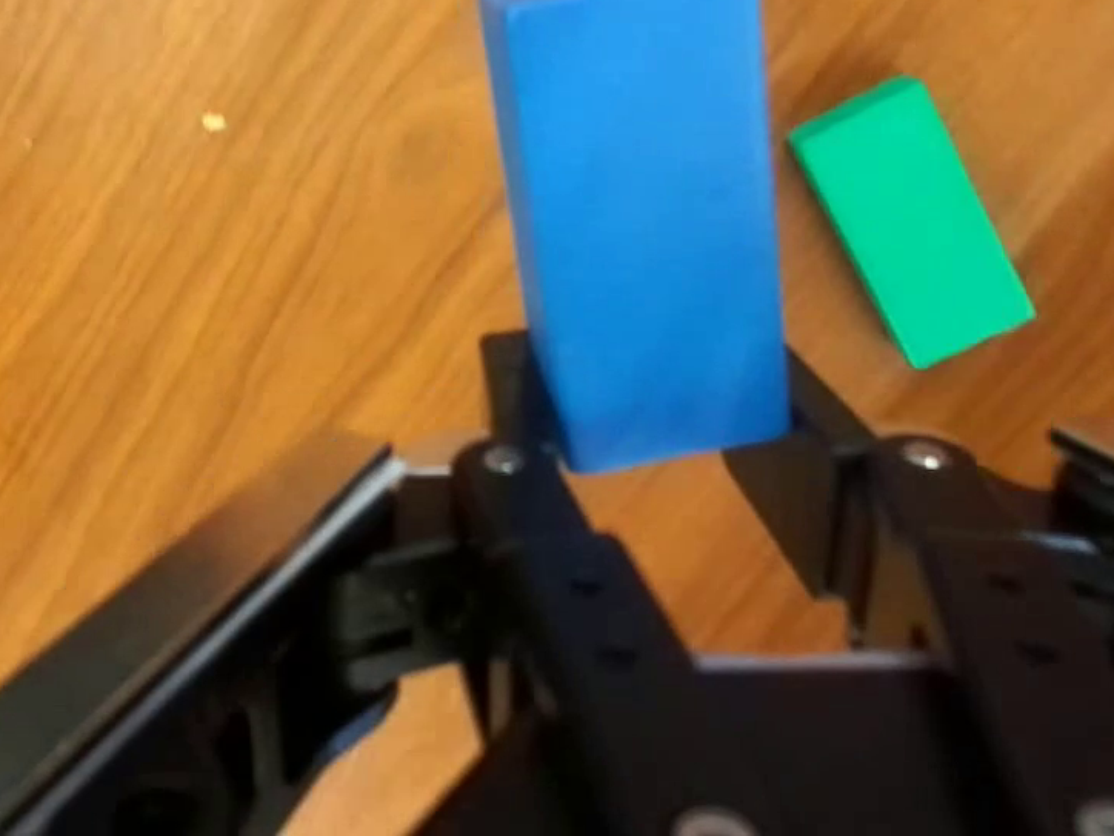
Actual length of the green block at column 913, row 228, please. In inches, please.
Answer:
It's about 2.4 inches long.
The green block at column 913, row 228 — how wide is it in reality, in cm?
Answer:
My estimate is 2.9 centimetres.
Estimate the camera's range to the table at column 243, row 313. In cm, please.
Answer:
28.8 centimetres from the camera.
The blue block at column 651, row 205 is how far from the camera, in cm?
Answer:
It's 13.8 centimetres away.
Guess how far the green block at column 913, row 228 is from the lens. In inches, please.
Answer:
The green block at column 913, row 228 sits about 9.5 inches away.
